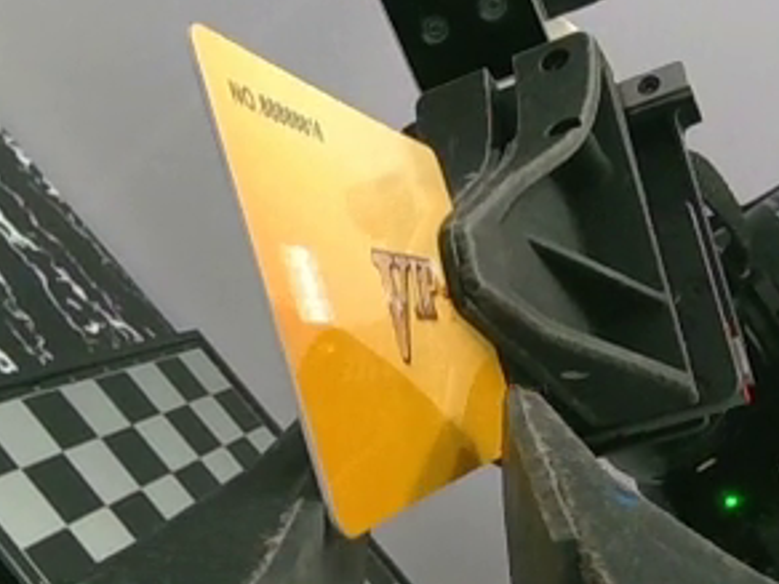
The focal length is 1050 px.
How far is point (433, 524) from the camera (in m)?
0.778
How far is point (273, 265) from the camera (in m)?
0.104
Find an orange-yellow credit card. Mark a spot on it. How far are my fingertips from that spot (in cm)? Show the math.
Where the fingertips would meet: at (434, 413), depth ≈ 14.9 cm
Orange-yellow credit card: at (345, 198), depth ≈ 12.9 cm
Forward = object depth - fingertip depth = 12.9 - 14.9 = -2.0 cm
Right of the fingertips ≈ -1.1 cm
Down from the fingertips ≈ -2.9 cm
Total distance = √(forward² + right² + down²) = √((-2.0)² + (-1.1)² + (-2.9)²) = 3.7 cm
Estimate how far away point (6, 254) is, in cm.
66.6
